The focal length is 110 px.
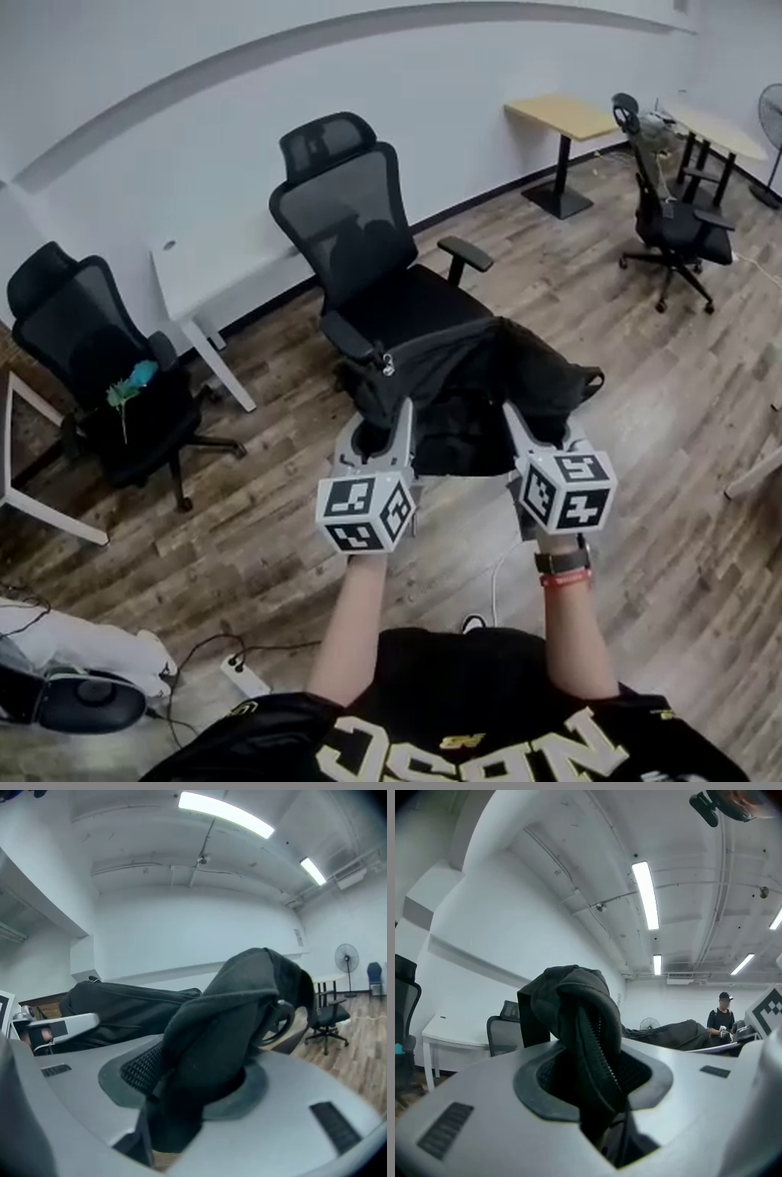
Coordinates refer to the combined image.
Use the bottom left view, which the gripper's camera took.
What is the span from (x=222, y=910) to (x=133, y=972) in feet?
6.145

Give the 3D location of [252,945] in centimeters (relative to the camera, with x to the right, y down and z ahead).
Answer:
(114.1, -71.8, 201.5)

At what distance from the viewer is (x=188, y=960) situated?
5.373 feet

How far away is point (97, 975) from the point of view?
1199mm

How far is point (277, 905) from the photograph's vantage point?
8.034 feet

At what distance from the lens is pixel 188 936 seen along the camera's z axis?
165.9 centimetres

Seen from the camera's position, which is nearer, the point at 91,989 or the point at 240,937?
the point at 91,989

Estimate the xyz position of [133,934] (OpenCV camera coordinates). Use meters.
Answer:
(-0.853, -0.705, 1.422)

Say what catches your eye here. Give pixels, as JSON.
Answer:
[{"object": "bag", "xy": [230, 1012]}]

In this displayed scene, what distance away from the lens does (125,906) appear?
138.7 centimetres

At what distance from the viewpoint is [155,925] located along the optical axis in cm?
151.9

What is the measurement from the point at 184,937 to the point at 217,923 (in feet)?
2.194

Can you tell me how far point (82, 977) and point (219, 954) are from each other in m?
2.037

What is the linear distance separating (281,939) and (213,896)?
191.5 centimetres

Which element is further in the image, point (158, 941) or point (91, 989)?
point (158, 941)

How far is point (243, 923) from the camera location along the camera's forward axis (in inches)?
78.52

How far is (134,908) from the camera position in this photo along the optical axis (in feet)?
4.691

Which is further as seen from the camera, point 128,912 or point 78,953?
point 128,912
